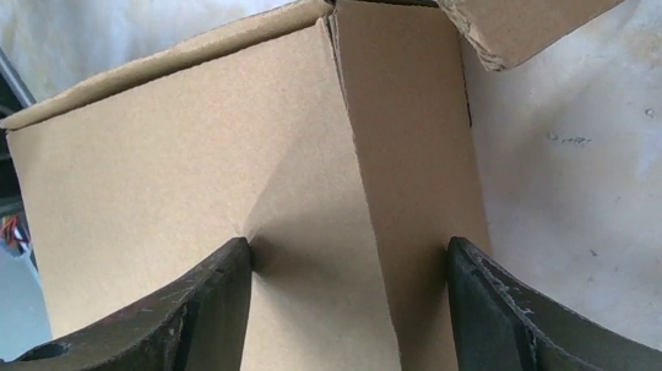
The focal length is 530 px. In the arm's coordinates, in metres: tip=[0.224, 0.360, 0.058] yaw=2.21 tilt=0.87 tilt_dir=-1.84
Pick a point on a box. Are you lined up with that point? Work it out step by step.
Box: at (276, 135)
Where the gripper would land if lowered straight down: (351, 249)
Gap right in the picture ≈ -0.011 m
Gap up in the picture ≈ 0.033 m
Picture right, in the arm's axes = (cos(yaw), sin(yaw)) = (cos(2.21), sin(2.21)) = (-0.597, 0.803)
Picture up, in the arm's axes = (-sin(yaw), cos(yaw)) = (-0.803, -0.597)
Move = gap right · picture right + gap up · picture up = -0.011 · (-0.597, 0.803) + 0.033 · (-0.803, -0.597) = (-0.020, -0.029) m
Target = tip + move = (0.224, 0.360) + (-0.020, -0.029) = (0.204, 0.331) m
Distance to move = √((-0.020)² + (-0.029)²) = 0.035 m
Lined up (within 0.02 m)? 0.035 ≥ 0.02, so no
